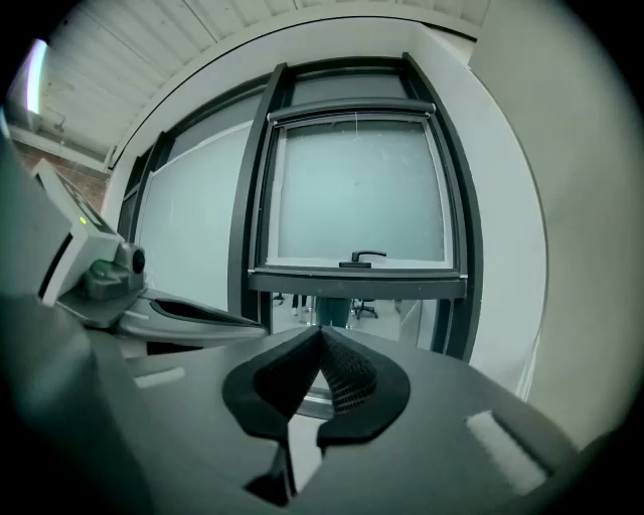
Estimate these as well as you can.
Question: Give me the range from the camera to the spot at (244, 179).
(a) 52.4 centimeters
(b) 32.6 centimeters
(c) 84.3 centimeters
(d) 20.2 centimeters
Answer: (c)

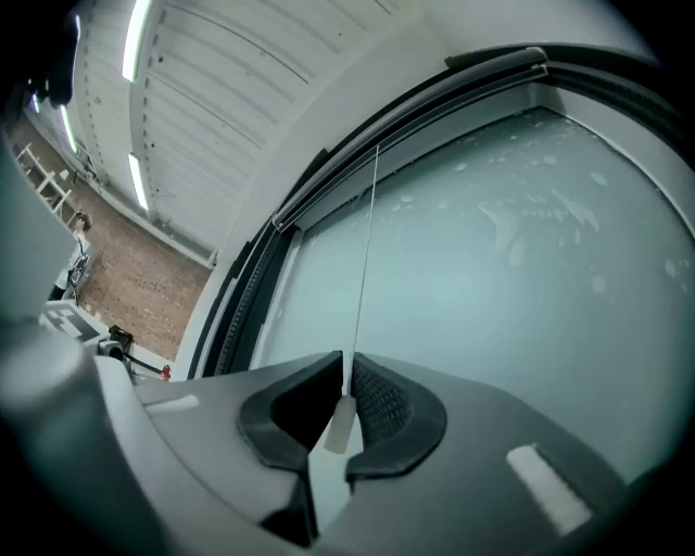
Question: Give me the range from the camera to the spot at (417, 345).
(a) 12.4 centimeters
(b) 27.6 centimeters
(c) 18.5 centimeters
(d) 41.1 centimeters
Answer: (c)

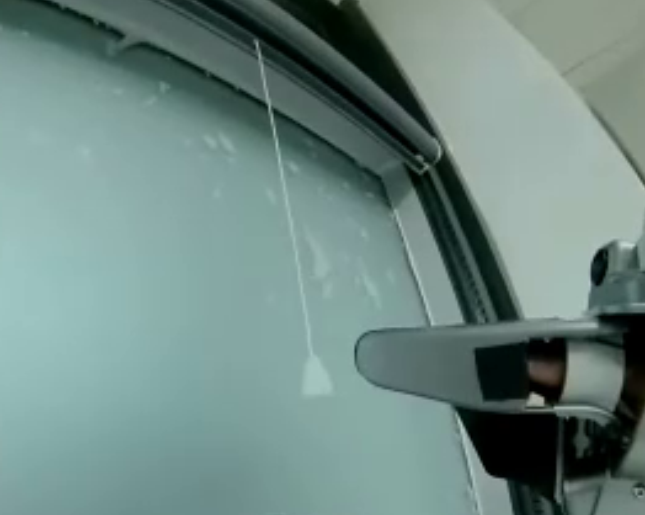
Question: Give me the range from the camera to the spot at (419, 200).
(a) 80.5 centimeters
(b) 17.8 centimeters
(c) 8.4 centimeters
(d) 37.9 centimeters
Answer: (a)

